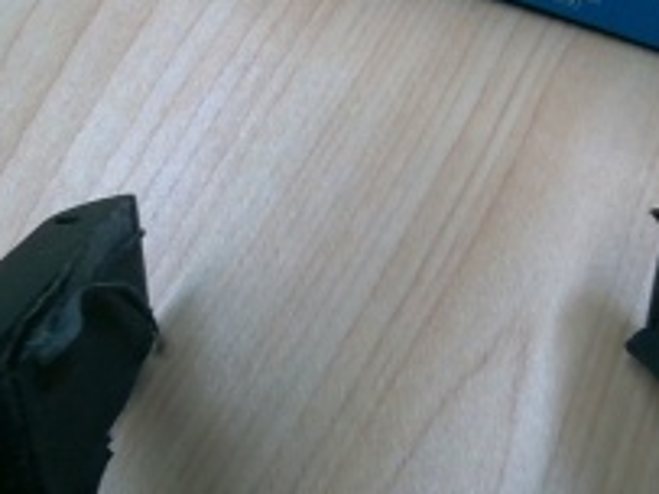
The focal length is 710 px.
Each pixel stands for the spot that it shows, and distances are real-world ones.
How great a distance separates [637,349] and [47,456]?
78 mm

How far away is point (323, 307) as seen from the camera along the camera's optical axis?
0.105 metres

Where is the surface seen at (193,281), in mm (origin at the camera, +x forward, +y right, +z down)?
(107, -20, 5)

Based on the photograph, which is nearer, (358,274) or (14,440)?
(14,440)

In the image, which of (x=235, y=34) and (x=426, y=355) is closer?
(x=426, y=355)

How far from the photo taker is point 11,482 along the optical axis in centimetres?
6.7

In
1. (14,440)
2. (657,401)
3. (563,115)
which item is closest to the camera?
(14,440)

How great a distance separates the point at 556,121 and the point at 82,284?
3.19 inches

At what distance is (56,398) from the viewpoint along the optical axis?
0.070 metres

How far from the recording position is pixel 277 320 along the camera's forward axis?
0.104 metres

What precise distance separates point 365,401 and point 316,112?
50 mm

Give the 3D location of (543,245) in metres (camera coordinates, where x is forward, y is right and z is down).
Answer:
(0.108, 0.033, 0.000)

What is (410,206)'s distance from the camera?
111mm

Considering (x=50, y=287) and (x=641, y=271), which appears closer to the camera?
(x=50, y=287)

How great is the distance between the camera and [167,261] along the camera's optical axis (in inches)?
4.27

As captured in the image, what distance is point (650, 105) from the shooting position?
0.119m

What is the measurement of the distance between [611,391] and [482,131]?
46 millimetres

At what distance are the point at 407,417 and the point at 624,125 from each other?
0.062m

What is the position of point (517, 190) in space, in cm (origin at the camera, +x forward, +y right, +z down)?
(11.2, 3.0, -0.9)

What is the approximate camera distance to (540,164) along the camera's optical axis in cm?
11.4

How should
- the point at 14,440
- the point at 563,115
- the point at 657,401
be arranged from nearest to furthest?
1. the point at 14,440
2. the point at 657,401
3. the point at 563,115

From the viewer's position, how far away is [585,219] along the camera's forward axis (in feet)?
0.360

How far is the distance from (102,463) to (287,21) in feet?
0.276
